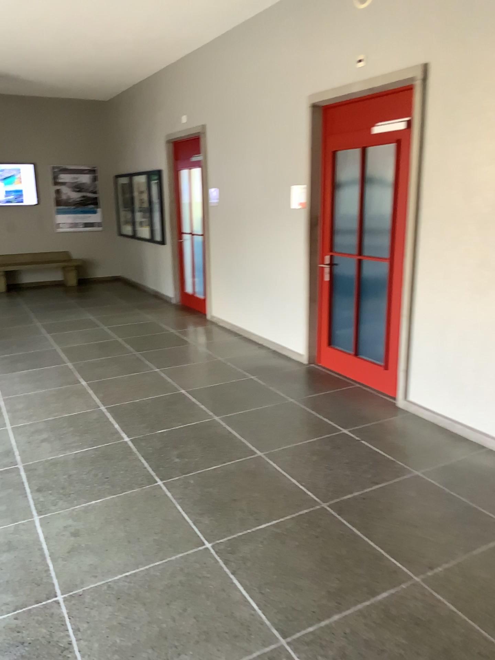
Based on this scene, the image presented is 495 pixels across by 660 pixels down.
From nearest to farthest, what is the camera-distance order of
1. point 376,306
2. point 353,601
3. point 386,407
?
point 353,601
point 386,407
point 376,306

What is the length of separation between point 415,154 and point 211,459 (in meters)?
2.50

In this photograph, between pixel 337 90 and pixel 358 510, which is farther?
pixel 337 90

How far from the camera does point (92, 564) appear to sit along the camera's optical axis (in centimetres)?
249

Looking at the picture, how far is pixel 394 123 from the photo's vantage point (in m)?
4.13

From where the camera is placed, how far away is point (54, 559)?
253cm

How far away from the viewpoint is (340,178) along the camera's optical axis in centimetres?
469

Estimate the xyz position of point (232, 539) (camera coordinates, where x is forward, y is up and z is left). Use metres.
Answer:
(2.66, -1.05, 0.07)

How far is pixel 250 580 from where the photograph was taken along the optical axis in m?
2.38

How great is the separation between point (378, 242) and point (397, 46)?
4.74 feet

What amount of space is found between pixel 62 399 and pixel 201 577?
8.31ft

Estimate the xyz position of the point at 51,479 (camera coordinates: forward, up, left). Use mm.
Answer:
(3229, -927, 1152)

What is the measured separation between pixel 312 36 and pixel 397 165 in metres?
1.43

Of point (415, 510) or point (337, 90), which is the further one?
point (337, 90)

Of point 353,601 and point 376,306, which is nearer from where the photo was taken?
point 353,601

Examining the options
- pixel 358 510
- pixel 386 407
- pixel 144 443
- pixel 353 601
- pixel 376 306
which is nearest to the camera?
pixel 353 601

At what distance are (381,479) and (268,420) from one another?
1.10 metres

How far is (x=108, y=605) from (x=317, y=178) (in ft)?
12.1

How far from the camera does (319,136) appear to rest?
469 cm

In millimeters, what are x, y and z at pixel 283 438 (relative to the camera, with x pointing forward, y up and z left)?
(3740, -791, -254)

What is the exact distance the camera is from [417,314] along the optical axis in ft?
13.2

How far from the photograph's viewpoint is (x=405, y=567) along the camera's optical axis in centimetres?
243

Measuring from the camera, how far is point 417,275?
13.1ft
